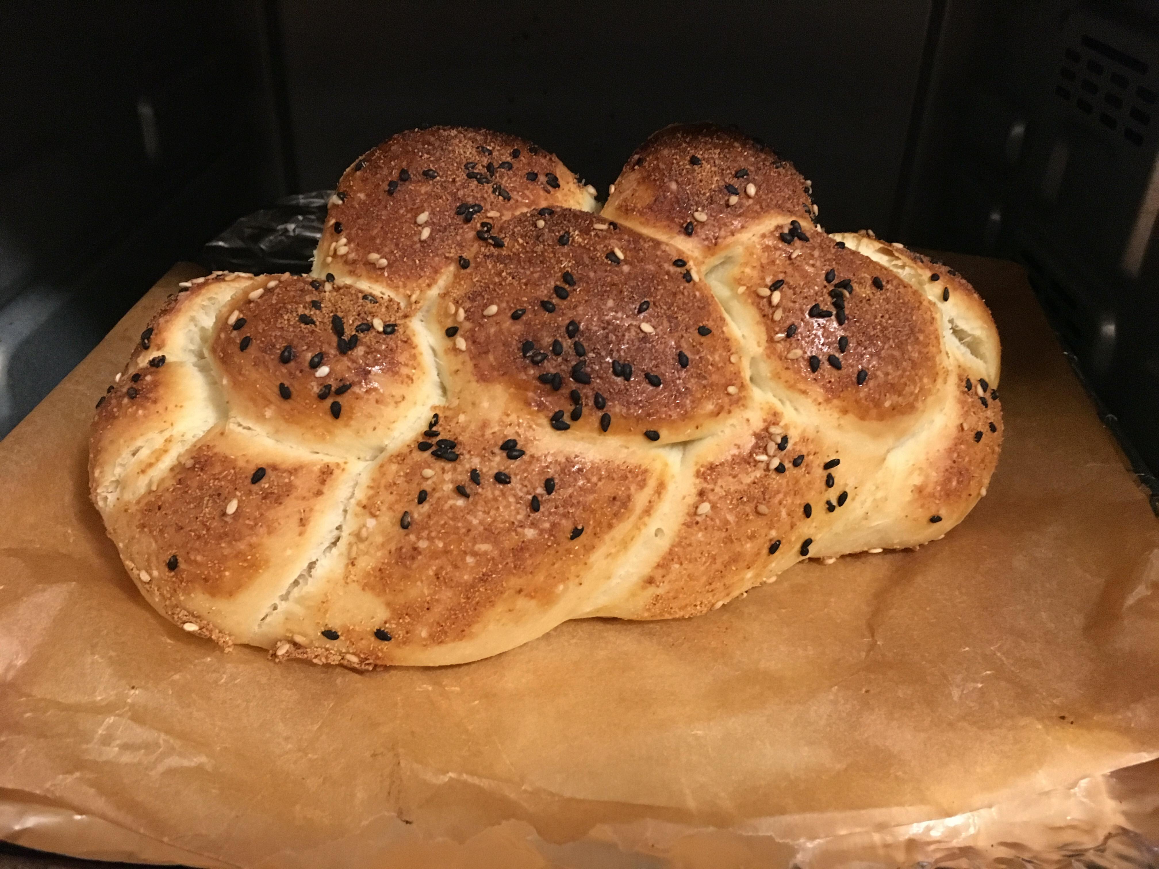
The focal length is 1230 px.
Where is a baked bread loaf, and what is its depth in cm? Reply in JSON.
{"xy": [541, 403], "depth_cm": 31.4}
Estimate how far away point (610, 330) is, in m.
0.32
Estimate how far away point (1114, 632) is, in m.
0.33
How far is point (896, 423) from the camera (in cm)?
33.8
